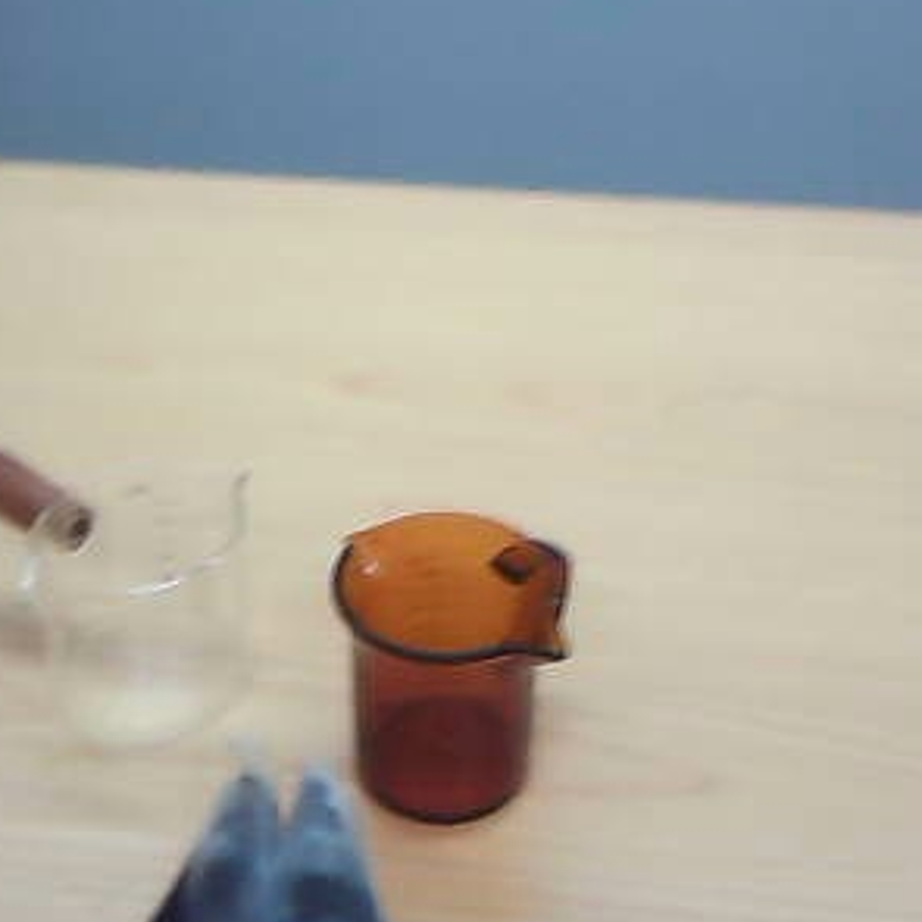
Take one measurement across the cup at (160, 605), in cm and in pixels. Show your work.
Actual span ≈ 6.4 cm
Edges: (36, 608), (245, 604)
Span in pixels = √((245 − 36)² + (608 − 604)²) = 209 px
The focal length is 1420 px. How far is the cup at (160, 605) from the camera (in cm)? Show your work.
Depth = focal length × actual span ÷ span in pixels = 1420 × 6.4 ÷ 209 = 43.5 cm
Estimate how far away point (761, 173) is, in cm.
178.3
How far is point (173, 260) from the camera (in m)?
0.672
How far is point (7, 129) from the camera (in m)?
1.807
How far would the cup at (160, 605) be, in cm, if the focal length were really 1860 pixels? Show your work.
Depth = focal length × actual span ÷ span in pixels = 1860 × 6.4 ÷ 209 = 57.0 cm
